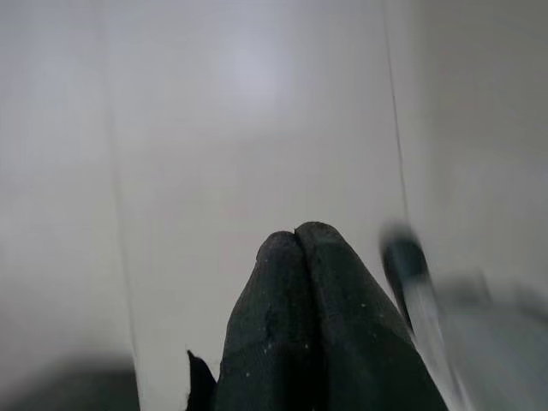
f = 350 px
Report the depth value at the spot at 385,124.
632 mm.
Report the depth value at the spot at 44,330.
873 mm.
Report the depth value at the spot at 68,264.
850 mm.
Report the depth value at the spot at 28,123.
876 mm.
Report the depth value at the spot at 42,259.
867 mm.
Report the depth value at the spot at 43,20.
880 mm.
